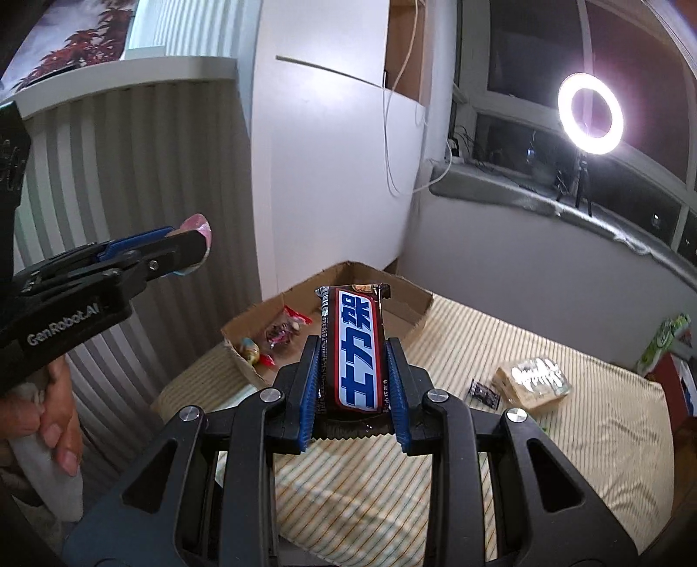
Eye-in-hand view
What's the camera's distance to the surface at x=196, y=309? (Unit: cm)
It's 44.7 centimeters away.
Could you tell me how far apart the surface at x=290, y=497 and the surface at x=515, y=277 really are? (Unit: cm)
About 84.7 centimeters, straight-line.
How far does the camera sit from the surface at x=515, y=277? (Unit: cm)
75.2 centimeters, roughly.
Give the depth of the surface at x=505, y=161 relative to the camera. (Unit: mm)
Roughly 1216 millimeters from the viewpoint.
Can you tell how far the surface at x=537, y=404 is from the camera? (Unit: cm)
That's 24.5 centimeters.
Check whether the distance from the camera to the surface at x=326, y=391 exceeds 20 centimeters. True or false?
False.
